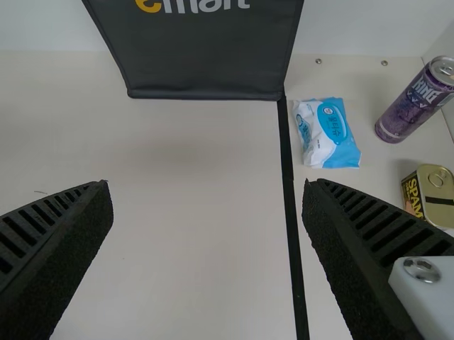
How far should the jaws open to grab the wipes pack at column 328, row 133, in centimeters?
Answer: 8.3
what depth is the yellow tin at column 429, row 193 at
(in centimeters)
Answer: 41.6
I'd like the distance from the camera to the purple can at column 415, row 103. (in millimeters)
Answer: 412
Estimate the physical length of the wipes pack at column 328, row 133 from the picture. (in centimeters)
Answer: 12.0
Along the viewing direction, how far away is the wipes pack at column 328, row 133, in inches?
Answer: 17.4
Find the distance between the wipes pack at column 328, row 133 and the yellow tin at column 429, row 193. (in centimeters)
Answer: 17.4
